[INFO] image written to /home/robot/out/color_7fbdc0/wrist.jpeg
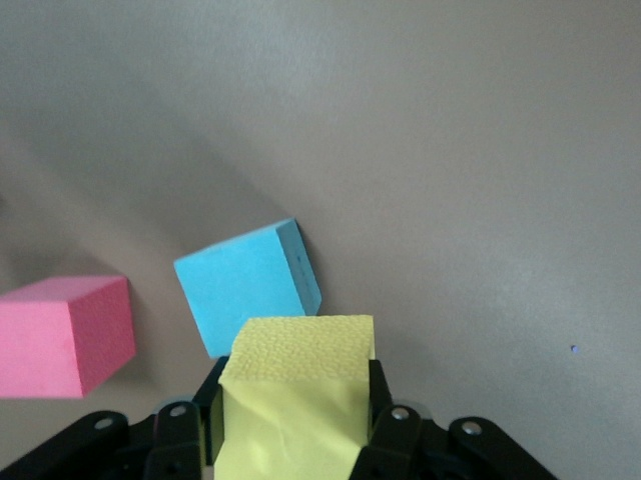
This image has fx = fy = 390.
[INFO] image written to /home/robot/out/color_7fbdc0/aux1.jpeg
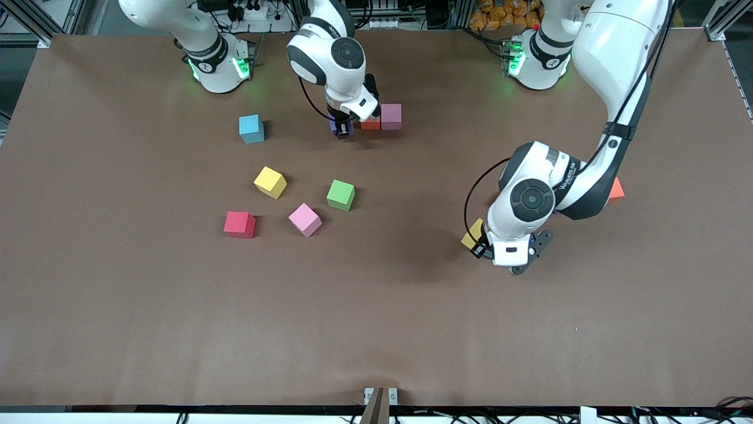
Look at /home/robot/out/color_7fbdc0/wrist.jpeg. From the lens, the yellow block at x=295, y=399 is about 5.3 inches away.
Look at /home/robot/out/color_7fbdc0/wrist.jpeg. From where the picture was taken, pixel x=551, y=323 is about 10.1 inches away.
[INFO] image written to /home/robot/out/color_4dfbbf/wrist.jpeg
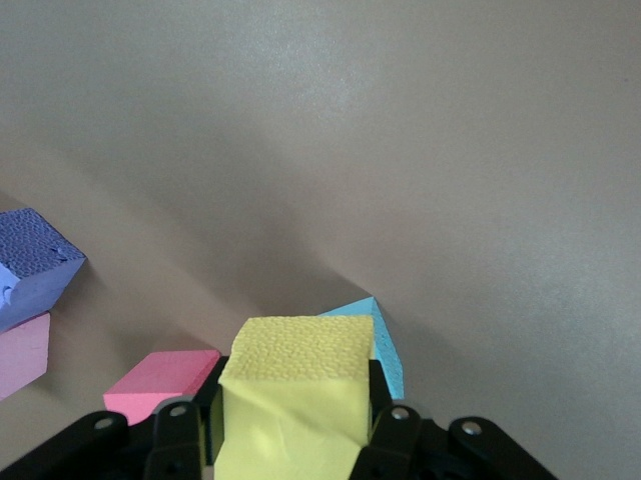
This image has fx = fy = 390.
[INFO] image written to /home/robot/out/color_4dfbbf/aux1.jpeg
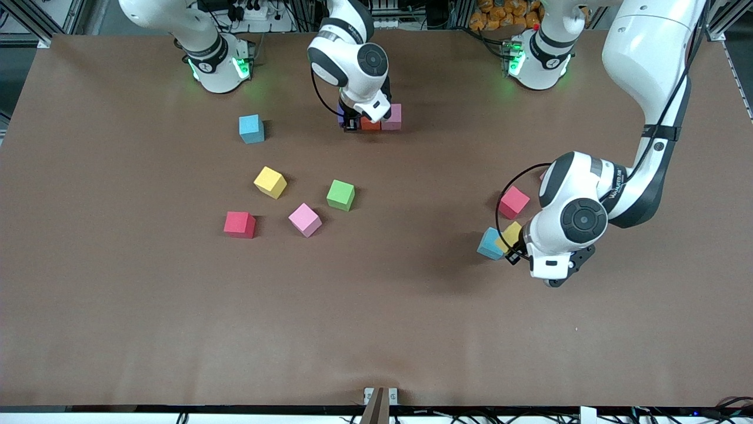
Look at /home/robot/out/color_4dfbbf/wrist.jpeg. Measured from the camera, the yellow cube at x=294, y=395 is 5.2 inches away.
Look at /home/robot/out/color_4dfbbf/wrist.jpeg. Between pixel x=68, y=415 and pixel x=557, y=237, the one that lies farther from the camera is pixel x=68, y=415.
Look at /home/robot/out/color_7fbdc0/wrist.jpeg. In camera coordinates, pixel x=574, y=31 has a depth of 8.8 inches.
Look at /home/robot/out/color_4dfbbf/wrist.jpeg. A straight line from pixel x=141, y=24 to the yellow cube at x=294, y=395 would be 10.4 inches long.
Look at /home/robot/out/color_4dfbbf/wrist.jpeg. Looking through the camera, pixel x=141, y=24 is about 10.3 inches away.
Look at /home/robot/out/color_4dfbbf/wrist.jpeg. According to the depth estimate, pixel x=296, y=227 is 10.8 inches from the camera.
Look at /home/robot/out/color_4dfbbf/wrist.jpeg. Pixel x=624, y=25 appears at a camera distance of 8.6 inches.
